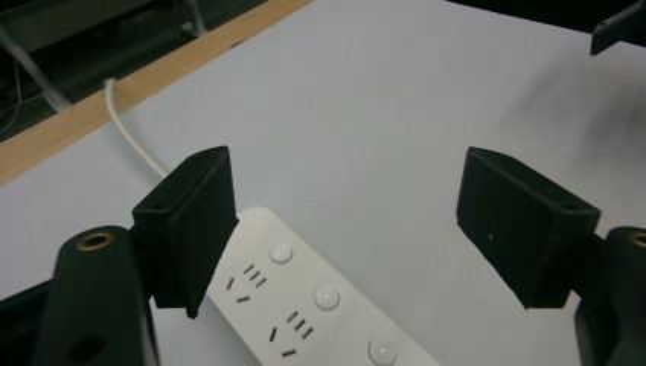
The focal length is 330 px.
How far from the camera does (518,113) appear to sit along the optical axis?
0.337 meters

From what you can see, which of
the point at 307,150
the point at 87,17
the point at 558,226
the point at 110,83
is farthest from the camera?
the point at 87,17

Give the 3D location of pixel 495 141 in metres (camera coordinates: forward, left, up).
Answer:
(0.315, -0.165, 0.040)

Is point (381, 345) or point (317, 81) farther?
point (317, 81)

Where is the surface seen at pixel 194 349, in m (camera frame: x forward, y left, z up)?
(0.213, 0.084, -0.108)

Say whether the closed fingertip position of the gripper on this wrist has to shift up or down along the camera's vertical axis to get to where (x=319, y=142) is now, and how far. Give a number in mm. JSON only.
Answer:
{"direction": "up", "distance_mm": 35}

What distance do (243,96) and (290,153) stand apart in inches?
4.24

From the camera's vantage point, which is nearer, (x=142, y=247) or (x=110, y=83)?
(x=142, y=247)

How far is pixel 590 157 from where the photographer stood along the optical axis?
0.974ft

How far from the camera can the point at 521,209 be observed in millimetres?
81

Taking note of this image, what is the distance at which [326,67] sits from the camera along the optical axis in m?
0.403

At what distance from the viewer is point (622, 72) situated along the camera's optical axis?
1.212ft

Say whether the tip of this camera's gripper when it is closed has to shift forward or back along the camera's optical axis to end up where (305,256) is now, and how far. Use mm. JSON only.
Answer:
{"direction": "forward", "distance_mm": 109}

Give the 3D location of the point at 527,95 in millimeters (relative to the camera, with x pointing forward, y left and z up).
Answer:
(354, -221, 95)

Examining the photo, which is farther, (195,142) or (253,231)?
(195,142)

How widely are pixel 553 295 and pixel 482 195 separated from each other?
30 millimetres

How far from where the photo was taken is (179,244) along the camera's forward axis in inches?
2.88

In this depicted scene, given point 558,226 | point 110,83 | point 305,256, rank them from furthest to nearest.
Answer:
point 110,83 → point 305,256 → point 558,226

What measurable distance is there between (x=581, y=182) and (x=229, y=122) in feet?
1.093

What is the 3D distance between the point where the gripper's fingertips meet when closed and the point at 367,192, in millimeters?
180

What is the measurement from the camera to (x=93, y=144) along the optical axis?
0.336 m

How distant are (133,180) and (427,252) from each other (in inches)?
10.46

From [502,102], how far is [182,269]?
367mm

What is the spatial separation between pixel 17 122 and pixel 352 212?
1.721 m

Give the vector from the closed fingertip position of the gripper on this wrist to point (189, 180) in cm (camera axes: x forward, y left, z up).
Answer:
(-2.3, 3.9, -0.4)

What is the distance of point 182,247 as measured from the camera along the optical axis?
74 mm

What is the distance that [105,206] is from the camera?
287 mm
